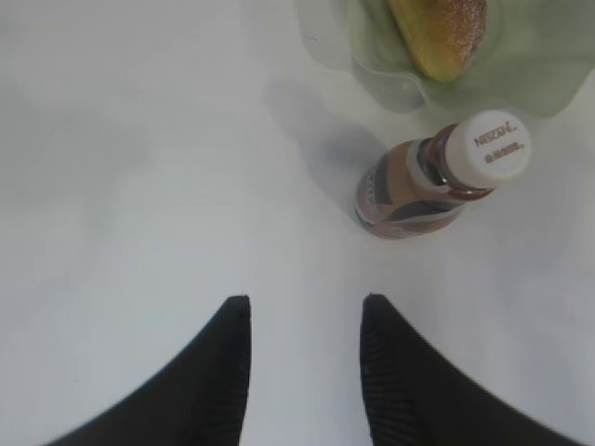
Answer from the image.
Prompt: The bread at (442, 32): how far in front of the fingers, along the direction the hand points?
1) 4.4 inches
2) 9.5 inches
Response: 2

Prompt: side-to-side offset of the bottle at (420, 186) from fingertips
1) left by 2.4 inches
2) right by 2.4 inches
Response: 2

Prompt: Alignment to the bread at (442, 32), two components please: lateral and vertical.
1) right by 3.8 inches; down by 2.8 inches
2) right by 3.8 inches; up by 2.8 inches
3) left by 3.8 inches; up by 2.8 inches
4) left by 3.8 inches; down by 2.8 inches
Response: 2

Prompt: How deep is the bottle at (420, 186) relative to the fingertips, in the gripper's pointing direction?
1) 5.0 inches
2) 9.8 inches
Response: 1

